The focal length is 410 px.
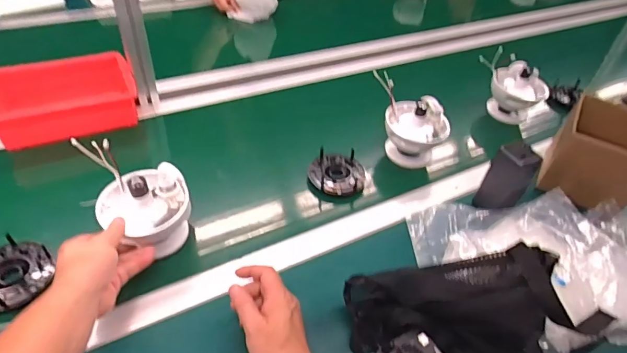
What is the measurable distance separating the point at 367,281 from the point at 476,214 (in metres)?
0.260

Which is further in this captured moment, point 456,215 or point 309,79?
point 309,79

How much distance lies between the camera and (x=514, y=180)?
621 millimetres

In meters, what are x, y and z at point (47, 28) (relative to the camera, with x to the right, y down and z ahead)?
(-0.762, -0.423, 1.173)

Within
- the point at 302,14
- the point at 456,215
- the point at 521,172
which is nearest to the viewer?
the point at 521,172

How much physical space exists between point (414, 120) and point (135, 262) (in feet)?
1.700

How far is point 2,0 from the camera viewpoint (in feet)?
3.550

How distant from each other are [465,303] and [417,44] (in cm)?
81.4

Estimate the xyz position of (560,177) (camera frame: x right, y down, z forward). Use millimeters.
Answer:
(420, 2, 697)

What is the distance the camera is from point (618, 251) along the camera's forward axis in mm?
608

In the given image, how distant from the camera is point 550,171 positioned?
0.712 metres

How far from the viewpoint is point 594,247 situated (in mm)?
607

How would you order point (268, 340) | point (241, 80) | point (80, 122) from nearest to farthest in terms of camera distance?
point (268, 340), point (80, 122), point (241, 80)

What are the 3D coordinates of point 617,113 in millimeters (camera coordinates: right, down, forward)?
(591, -122, 795)

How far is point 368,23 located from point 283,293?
4.200 feet

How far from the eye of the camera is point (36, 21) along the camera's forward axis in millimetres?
1145

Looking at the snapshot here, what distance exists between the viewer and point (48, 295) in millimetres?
402

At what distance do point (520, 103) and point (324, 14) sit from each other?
2.804ft

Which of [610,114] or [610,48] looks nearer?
[610,114]

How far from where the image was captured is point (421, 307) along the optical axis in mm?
508

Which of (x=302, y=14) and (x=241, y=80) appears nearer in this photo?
(x=241, y=80)

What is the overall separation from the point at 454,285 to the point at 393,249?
0.142 meters

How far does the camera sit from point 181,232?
0.616 m
